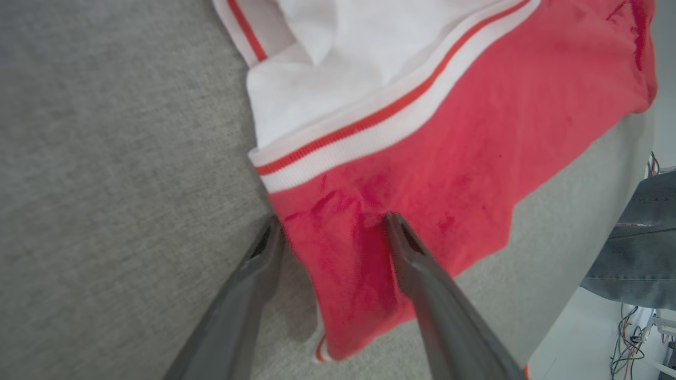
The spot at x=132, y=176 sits 8.6 cm from the camera.
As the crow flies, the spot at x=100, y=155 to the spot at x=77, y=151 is 0.7 cm.
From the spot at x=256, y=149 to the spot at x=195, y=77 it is 3.3 cm.
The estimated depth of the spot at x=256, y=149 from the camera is 9.7 cm.
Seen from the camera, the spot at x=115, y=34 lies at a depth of 8.5 cm.
